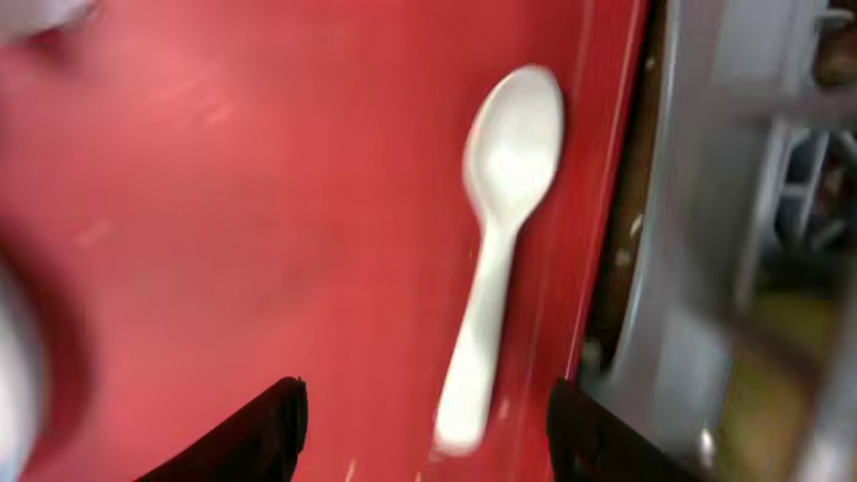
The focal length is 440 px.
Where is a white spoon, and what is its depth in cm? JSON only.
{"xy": [513, 146], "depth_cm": 15.8}
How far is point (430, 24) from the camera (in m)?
0.16
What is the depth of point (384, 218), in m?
0.18
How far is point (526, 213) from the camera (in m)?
0.17
